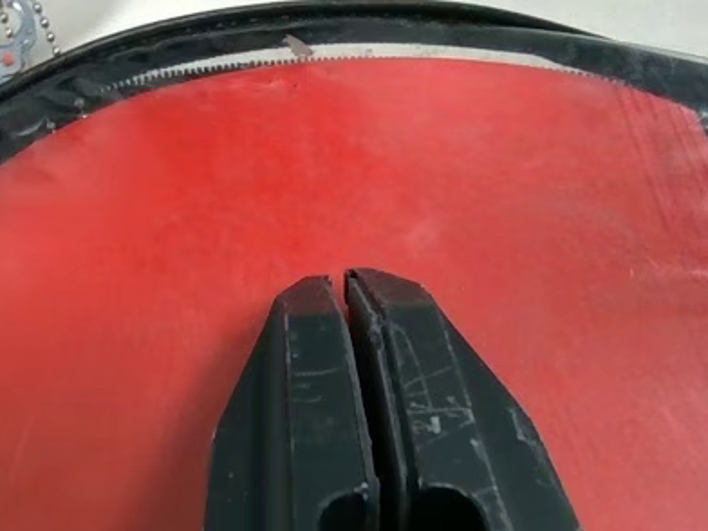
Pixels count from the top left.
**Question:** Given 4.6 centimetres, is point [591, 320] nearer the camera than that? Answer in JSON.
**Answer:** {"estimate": false}

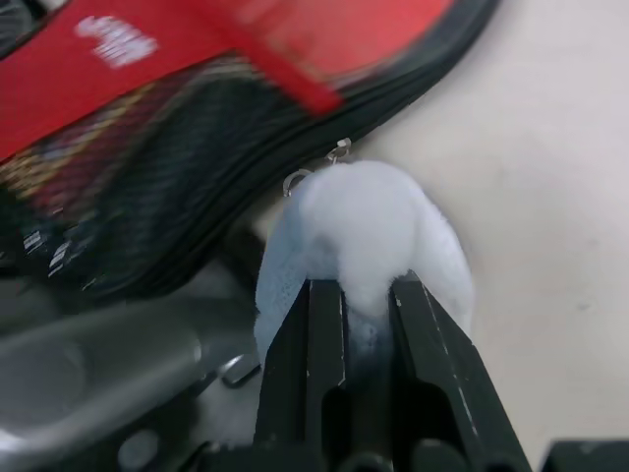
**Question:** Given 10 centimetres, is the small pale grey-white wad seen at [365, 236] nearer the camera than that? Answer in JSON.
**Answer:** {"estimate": true}

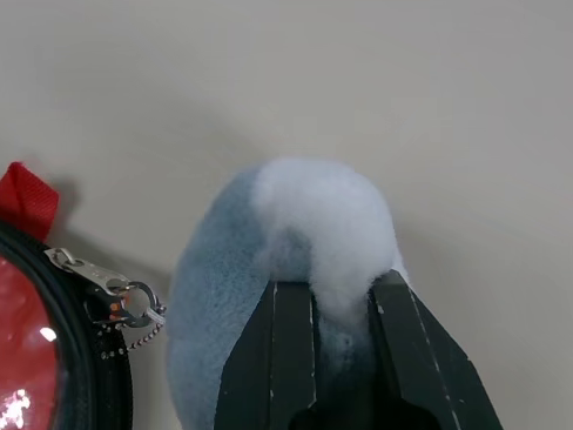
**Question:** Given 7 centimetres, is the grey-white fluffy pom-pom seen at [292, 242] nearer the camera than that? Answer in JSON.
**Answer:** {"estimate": false}

